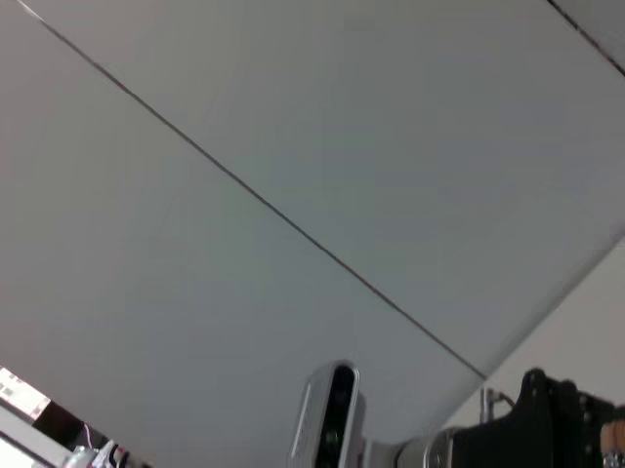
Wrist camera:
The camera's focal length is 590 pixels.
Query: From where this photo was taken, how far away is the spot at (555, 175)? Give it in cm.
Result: 74.0 cm
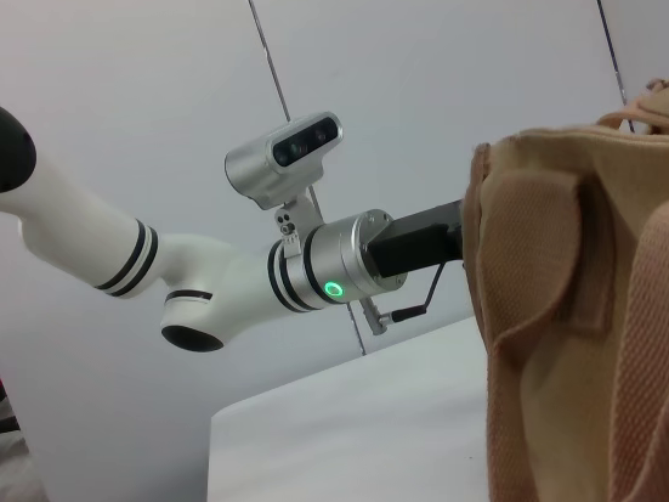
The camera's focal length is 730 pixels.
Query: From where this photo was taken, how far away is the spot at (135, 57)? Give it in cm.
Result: 80.9 cm
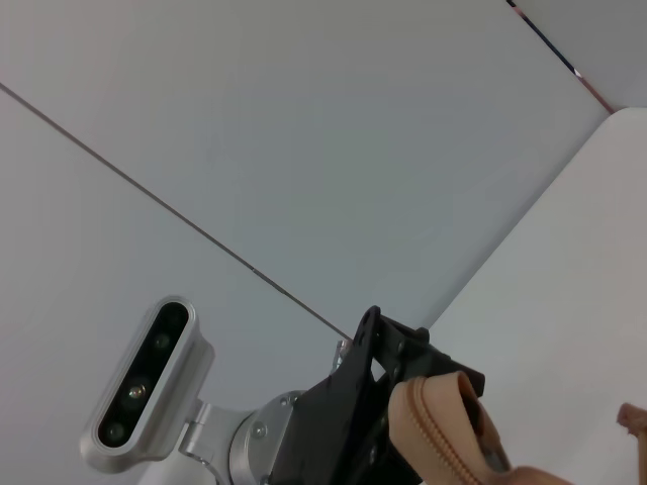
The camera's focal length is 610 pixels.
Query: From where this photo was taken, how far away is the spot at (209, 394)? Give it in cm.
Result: 69.8 cm
